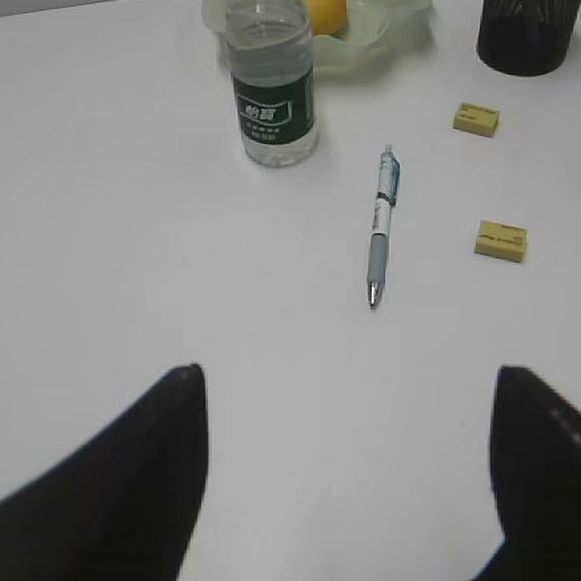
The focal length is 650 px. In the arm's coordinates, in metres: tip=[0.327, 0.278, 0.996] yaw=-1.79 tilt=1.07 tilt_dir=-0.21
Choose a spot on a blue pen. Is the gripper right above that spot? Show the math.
Blue pen: at (381, 227)
Spot straight below the gripper: below the picture
Offset right in the picture: about 0.027 m
Offset up in the picture: about 0.249 m
Picture right, in the arm's axes = (cos(yaw), sin(yaw)) = (cos(-1.79), sin(-1.79)) = (-0.217, -0.976)
Picture up, in the arm's axes = (-sin(yaw), cos(yaw)) = (0.976, -0.217)
Move = offset right * picture right + offset up * picture up = 0.027 * (-0.217, -0.976) + 0.249 * (0.976, -0.217) = (0.237, -0.080) m
New position = tip + move = (0.327, 0.278) + (0.237, -0.080) = (0.564, 0.198) m
Length of the move = sqrt(0.237^2 + (-0.080)^2) = 0.250 m
Lined up (within 0.02 m)? 0.250 >= 0.02, so no
